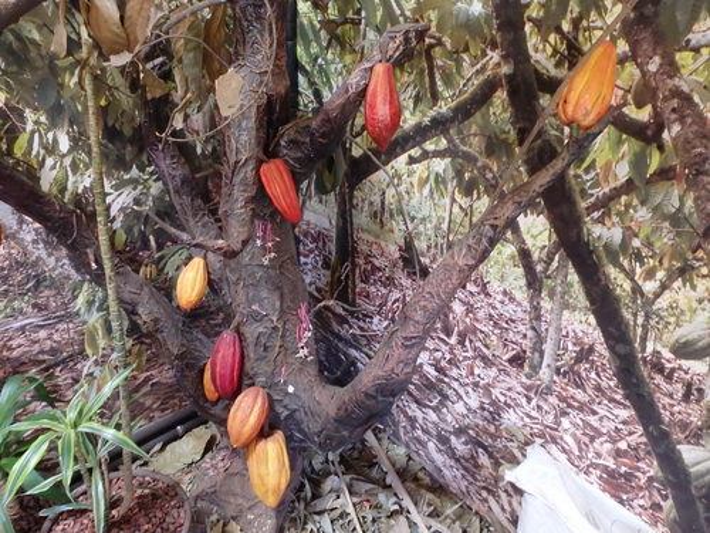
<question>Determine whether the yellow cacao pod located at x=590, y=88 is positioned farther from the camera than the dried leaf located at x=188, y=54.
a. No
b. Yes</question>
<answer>a. No</answer>
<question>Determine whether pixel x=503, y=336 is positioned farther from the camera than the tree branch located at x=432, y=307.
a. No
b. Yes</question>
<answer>b. Yes</answer>
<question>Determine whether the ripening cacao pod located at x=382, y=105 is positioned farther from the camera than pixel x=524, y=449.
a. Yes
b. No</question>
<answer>b. No</answer>
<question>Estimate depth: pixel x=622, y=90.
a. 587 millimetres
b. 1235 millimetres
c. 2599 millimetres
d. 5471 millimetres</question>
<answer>b. 1235 millimetres</answer>
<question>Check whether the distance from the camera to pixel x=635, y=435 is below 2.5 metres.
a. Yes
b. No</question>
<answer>a. Yes</answer>
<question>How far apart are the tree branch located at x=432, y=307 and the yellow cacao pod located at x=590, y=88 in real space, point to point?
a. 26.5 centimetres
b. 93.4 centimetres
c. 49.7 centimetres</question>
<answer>c. 49.7 centimetres</answer>
